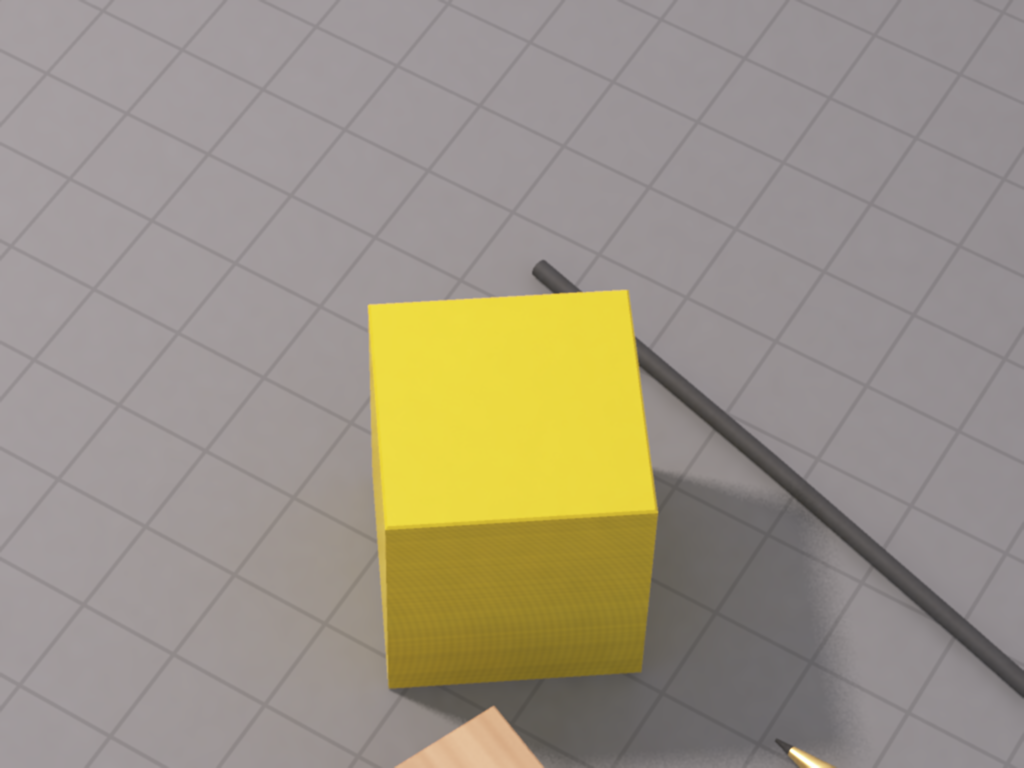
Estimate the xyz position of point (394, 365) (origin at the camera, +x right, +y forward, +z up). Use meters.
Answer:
(-0.025, 0.703, 0.004)

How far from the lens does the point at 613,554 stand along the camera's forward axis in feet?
2.28

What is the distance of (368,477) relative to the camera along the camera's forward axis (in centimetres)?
76.6

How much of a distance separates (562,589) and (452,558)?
28mm

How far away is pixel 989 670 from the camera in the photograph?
2.428 ft

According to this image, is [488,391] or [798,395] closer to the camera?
[488,391]

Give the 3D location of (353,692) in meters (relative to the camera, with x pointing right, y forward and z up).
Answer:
(-0.035, 0.734, -0.068)

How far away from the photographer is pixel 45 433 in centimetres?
77.1

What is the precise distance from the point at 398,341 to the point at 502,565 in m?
0.05

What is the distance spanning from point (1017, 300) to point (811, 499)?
0.262 ft

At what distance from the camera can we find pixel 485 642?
72.1cm

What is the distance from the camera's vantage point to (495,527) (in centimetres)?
68.3

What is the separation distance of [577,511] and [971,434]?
0.13 m

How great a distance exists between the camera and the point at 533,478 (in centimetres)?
68.7

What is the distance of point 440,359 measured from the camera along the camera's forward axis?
0.70m

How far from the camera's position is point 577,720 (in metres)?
0.73

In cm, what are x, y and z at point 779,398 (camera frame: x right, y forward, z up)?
(6.2, 78.1, -0.3)

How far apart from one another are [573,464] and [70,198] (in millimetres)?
181

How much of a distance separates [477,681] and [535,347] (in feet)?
0.26

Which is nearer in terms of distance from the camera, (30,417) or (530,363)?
(530,363)

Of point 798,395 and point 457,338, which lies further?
point 798,395
